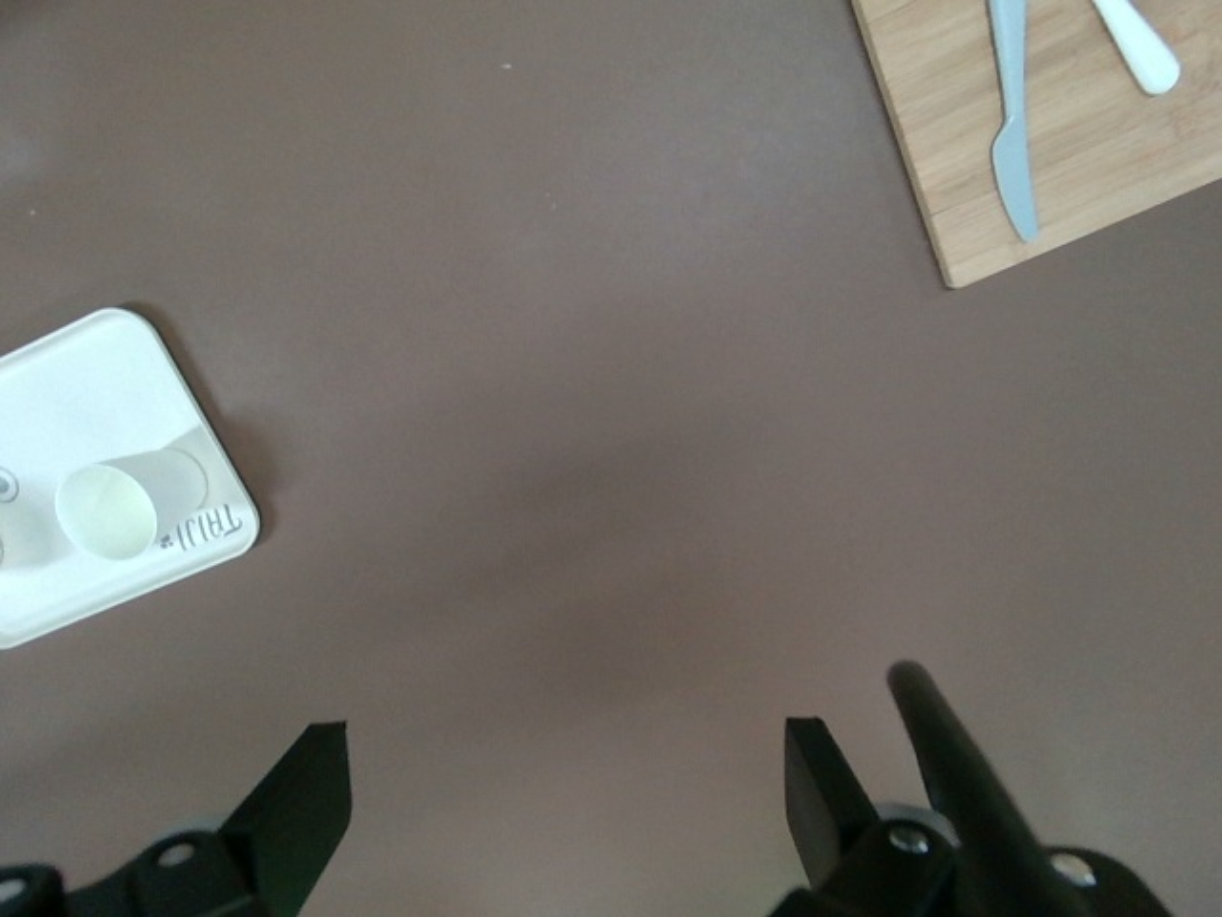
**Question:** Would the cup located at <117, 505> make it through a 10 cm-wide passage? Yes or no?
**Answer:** yes

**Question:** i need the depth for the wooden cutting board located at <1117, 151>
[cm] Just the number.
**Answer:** 49.5

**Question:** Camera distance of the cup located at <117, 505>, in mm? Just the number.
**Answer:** 547

